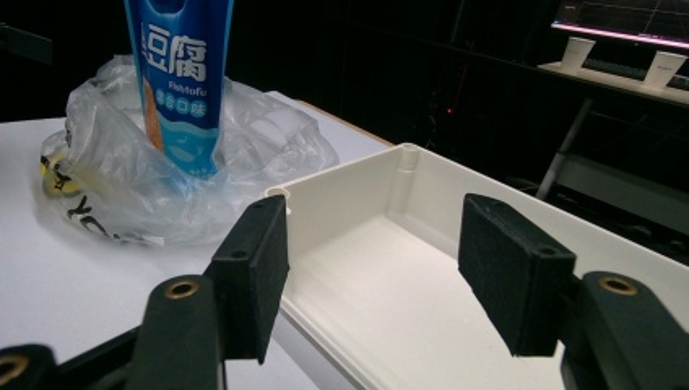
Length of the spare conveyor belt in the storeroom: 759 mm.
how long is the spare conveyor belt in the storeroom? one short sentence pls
The spare conveyor belt is 759 mm long.
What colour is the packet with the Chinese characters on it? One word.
Blue
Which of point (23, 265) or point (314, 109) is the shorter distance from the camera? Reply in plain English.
It's point (23, 265).
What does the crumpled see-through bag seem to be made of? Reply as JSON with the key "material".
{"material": "plastic"}
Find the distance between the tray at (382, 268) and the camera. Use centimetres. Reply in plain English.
Maybe 31.9 cm.
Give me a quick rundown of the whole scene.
A black two-jaw gripper is open over a pale, open-topped container on a white surface. To the left, a snack packet stands on or in a crumpled clear bag. The background is dark, with two cups and part of a lit screen at the upper right.
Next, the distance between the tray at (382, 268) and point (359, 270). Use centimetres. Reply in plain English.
I'd say 2.2 cm.
